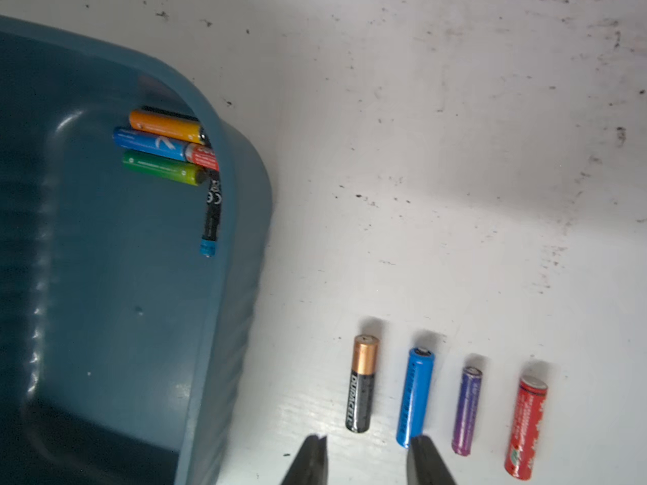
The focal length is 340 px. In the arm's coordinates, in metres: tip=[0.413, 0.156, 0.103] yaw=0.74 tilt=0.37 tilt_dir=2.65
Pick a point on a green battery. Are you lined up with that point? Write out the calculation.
Green battery: at (141, 162)
Where the gripper would land: (381, 343)
Error right in the picture ≈ -0.131 m
Error up in the picture ≈ 0.089 m
Picture right, in the arm's axes = (cos(yaw), sin(yaw)) = (cos(0.74), sin(0.74)) = (0.738, 0.674)
Picture up, in the arm's axes = (-sin(yaw), cos(yaw)) = (-0.674, 0.738)
Move = error right × picture right + error up × picture up = -0.131 × (0.738, 0.674) + 0.089 × (-0.674, 0.738) = (-0.157, -0.023) m
Goal = tip + move = (0.413, 0.156) + (-0.157, -0.023) = (0.256, 0.133) m
Length of the move = √((-0.157)² + (-0.023)²) = 0.159 m
Lined up (within 0.02 m)? 0.159 ≥ 0.02, so no
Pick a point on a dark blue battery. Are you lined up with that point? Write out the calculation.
Dark blue battery: at (420, 357)
Where the gripper would land: (381, 343)
Error right in the picture ≈ 0.021 m
Error up in the picture ≈ -0.005 m
Picture right, in the arm's axes = (cos(yaw), sin(yaw)) = (cos(0.74), sin(0.74)) = (0.738, 0.674)
Picture up, in the arm's axes = (-sin(yaw), cos(yaw)) = (-0.674, 0.738)
Move = error right × picture right + error up × picture up = 0.021 × (0.738, 0.674) + (-0.005) × (-0.674, 0.738) = (0.019, 0.010) m
Goal = tip + move = (0.413, 0.156) + (0.019, 0.010) = (0.432, 0.166) m
Length of the move = √(0.019² + 0.010²) = 0.021 m
Lined up (within 0.02 m)? 0.021 ≥ 0.02, so no
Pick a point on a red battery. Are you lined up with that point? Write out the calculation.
Red battery: at (532, 389)
Where the gripper would land: (381, 343)
Error right in the picture ≈ 0.077 m
Error up in the picture ≈ -0.017 m
Picture right, in the arm's axes = (cos(yaw), sin(yaw)) = (cos(0.74), sin(0.74)) = (0.738, 0.674)
Picture up, in the arm's axes = (-sin(yaw), cos(yaw)) = (-0.674, 0.738)
Move = error right × picture right + error up × picture up = 0.077 × (0.738, 0.674) + (-0.017) × (-0.674, 0.738) = (0.068, 0.039) m
Goal = tip + move = (0.413, 0.156) + (0.068, 0.039) = (0.481, 0.195) m
Length of the move = √(0.068² + 0.039²) = 0.078 m
Lined up (within 0.02 m)? 0.078 ≥ 0.02, so no
